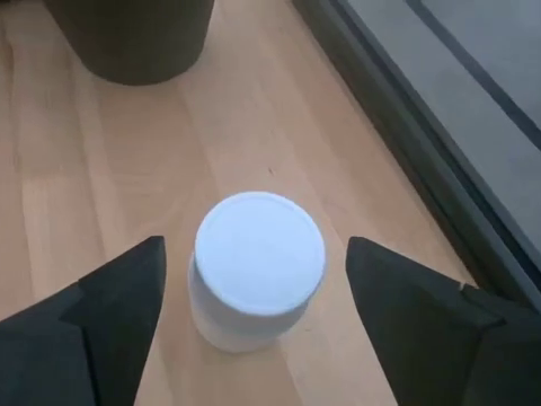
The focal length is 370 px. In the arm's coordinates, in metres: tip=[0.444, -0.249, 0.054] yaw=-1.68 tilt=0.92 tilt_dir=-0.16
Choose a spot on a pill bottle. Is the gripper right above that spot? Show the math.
Pill bottle: pixel (255, 268)
Spot straight below the gripper: (256, 265)
Offset right in the image ~ -0.002 m
Offset up in the image ~ -0.005 m
Image right, in the arm's axes = (cos(yaw), sin(yaw)) = (cos(-1.68), sin(-1.68)) = (-0.109, -0.994)
Image up, in the arm's axes = (-sin(yaw), cos(yaw)) = (0.994, -0.109)
Move = offset right * image right + offset up * image up = -0.002 * (-0.109, -0.994) + (-0.005) * (0.994, -0.109) = (-0.005, 0.003) m
New position = tip + move = (0.444, -0.249) + (-0.005, 0.003) = (0.439, -0.246) m
Length of the move = sqrt((-0.005)**2 + 0.003**2) = 0.006 m
Lined up (within 0.02 m)? 0.006 < 0.02, so yes
